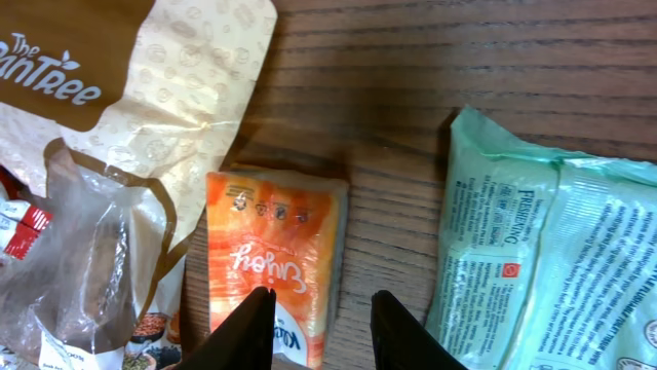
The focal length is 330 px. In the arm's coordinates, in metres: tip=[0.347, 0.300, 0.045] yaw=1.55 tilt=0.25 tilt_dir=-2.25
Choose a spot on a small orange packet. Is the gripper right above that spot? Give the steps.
Small orange packet: pixel (277, 210)
Going straight down, the gripper lands at: (342, 255)
Offset right in the image ≈ -0.022 m
Offset up in the image ≈ 0.019 m
Image right, in the arm's axes = (cos(yaw), sin(yaw)) = (cos(1.55), sin(1.55)) = (0.021, 1.000)
Image up, in the arm's axes = (-sin(yaw), cos(yaw)) = (-1.000, 0.021)
Move = offset right * image right + offset up * image up = -0.022 * (0.021, 1.000) + 0.019 * (-1.000, 0.021) = (-0.019, -0.022) m
New position = tip + move = (0.347, 0.300) + (-0.019, -0.022) = (0.328, 0.278) m
Distance to move = sqrt((-0.019)^2 + (-0.022)^2) = 0.029 m
Lined up (within 0.02 m)? 0.029 >= 0.02, so no
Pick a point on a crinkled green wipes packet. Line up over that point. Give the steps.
Crinkled green wipes packet: pixel (546, 296)
Going straight down, the gripper lands at: (342, 255)
Offset right in the image ≈ 0.068 m
Offset up in the image ≈ -0.005 m
Image right, in the arm's axes = (cos(yaw), sin(yaw)) = (cos(1.55), sin(1.55)) = (0.021, 1.000)
Image up, in the arm's axes = (-sin(yaw), cos(yaw)) = (-1.000, 0.021)
Move = offset right * image right + offset up * image up = 0.068 * (0.021, 1.000) + (-0.005) * (-1.000, 0.021) = (0.006, 0.068) m
New position = tip + move = (0.347, 0.300) + (0.006, 0.068) = (0.353, 0.368) m
Distance to move = sqrt(0.006^2 + 0.068^2) = 0.068 m
Lined up before moving (within 0.02 m)? 0.068 >= 0.02, so no
